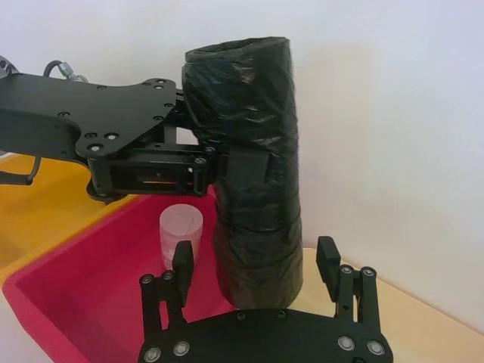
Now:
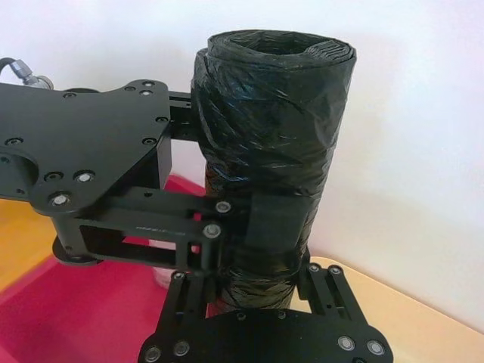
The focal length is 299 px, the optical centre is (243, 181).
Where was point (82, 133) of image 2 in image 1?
[110, 111]
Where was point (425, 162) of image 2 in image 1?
[404, 159]
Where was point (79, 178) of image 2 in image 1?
[108, 137]
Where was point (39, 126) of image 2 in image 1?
[80, 106]
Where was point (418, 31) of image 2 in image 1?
[391, 44]
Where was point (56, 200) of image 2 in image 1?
[92, 148]
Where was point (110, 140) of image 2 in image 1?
[130, 116]
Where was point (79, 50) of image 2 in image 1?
[106, 60]
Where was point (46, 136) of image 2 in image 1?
[85, 112]
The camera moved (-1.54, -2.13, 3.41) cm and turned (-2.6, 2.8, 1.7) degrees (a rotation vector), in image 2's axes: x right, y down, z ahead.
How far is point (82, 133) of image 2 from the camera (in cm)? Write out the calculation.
In image 1: (110, 111)
Lens distortion: small
With the camera's turn undone = (110, 111) rotated by (2.6, -2.8, -1.7) degrees = (88, 99)
Shift in y = 99 − 133 = -34 px
Pixels from centre = 99 − 181 = -82 px
Depth = (focal length × move down − pixels from centre × move ahead) / shift = (299 × (-2.13) − (-82) × 3.41) / (-34) = (-636.87 − (-279.62)) / (-34) = -357.25 / (-34) = 10.5 cm
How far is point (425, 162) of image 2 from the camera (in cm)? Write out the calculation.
In image 1: (404, 159)
Lens distortion: small
With the camera's turn undone = (404, 159) rotated by (2.6, -2.8, -1.7) degrees = (385, 142)
Shift in x = 385 − 425 = -40 px
Pixels from centre = 385 − 243 = 142 px
Depth = (focal length × move right − pixels from centre × move ahead) / shift = (299 × (-1.54) − 142 × 3.41) / (-40) = (-460.46 − 484.22) / (-40) = -944.68 / (-40) = 23.6 cm
